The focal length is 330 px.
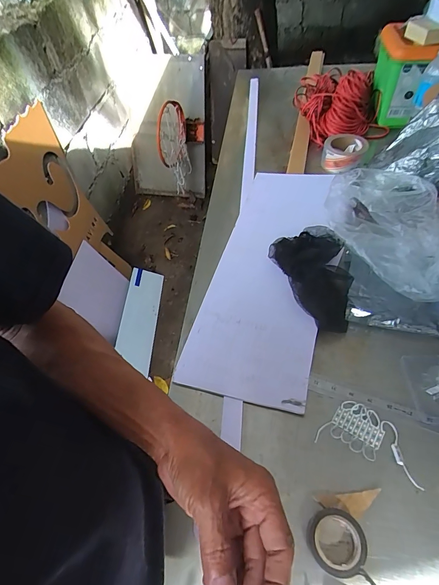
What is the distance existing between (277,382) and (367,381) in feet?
0.433

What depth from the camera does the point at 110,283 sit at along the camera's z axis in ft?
4.809

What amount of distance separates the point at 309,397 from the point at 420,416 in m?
0.147

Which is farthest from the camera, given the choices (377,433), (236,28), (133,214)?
(133,214)

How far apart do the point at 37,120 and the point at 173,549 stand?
132.7 cm

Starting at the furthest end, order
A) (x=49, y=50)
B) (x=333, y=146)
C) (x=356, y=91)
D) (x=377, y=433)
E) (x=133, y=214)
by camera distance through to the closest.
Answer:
(x=133, y=214) > (x=49, y=50) > (x=356, y=91) > (x=333, y=146) > (x=377, y=433)

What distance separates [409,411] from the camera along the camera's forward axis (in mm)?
457

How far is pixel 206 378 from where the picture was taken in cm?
50.3

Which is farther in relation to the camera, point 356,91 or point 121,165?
point 121,165

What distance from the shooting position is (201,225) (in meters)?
1.891

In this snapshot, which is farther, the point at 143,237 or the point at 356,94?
the point at 143,237

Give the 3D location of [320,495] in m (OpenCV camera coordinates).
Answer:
(0.123, 0.247, 0.402)

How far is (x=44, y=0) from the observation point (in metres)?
1.215

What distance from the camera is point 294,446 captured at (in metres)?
0.442

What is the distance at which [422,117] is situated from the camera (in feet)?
2.133

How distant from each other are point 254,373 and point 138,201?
1848 mm

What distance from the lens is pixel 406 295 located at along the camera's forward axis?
530mm

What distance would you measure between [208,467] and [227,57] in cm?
196.2

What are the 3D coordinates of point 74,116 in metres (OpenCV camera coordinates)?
(-0.612, -0.747, 1.401)

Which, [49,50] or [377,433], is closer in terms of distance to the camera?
[377,433]

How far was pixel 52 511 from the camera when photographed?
22.1cm

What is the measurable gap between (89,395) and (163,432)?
8.2 centimetres

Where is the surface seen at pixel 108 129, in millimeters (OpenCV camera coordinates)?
(-567, -828, 1683)
